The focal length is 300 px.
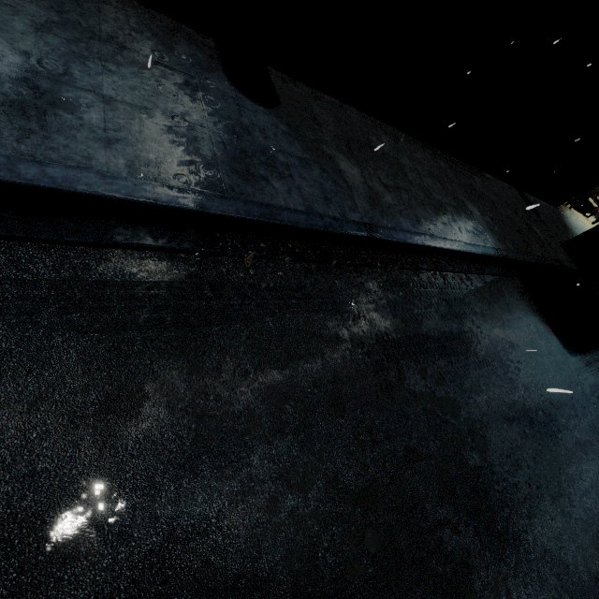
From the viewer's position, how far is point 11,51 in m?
3.15

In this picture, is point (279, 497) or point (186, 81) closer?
point (279, 497)

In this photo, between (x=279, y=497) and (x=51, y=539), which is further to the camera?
(x=279, y=497)

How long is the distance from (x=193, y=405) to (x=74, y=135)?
2972 millimetres

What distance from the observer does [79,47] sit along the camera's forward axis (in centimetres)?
370

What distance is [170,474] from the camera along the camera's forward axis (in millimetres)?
2330

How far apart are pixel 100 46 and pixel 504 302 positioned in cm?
898

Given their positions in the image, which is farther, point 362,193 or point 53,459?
point 362,193

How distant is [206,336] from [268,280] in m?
1.13

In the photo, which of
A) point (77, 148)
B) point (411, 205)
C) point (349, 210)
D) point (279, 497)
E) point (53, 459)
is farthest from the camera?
point (411, 205)

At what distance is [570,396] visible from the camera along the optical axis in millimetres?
6629

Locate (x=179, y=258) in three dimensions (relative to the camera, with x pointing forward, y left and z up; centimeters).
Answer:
(329, 132, 45)

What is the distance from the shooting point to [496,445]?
178 inches

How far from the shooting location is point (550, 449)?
5.20 metres

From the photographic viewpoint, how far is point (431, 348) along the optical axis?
486 centimetres

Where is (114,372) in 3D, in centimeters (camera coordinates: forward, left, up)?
(247, 152, -60)

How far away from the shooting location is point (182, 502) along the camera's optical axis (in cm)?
229

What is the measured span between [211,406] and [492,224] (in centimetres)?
969

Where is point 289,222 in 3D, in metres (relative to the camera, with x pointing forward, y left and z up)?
(4.10, 0.13, 1.06)

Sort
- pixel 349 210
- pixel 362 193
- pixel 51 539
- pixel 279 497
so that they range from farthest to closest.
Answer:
pixel 362 193 → pixel 349 210 → pixel 279 497 → pixel 51 539

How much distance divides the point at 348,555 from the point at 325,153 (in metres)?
5.90

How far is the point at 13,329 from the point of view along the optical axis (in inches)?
89.2

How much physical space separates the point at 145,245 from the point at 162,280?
15.8 inches
